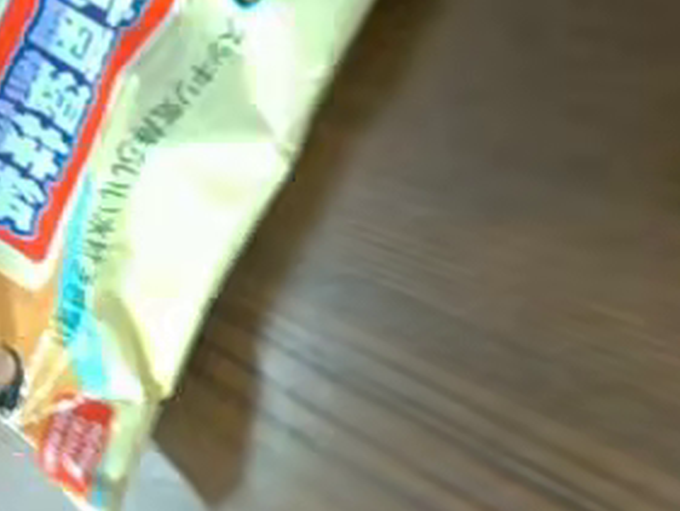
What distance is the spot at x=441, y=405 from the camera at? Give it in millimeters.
Roughly 184mm.

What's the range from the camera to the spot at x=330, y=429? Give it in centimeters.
Roughly 20.5cm.

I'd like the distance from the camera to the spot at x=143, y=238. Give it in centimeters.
It's 19.4cm away.

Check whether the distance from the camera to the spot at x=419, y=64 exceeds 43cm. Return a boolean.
false

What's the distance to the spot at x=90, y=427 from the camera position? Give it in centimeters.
21.3cm from the camera.

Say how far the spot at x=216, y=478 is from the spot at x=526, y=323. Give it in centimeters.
My estimate is 11.3cm.

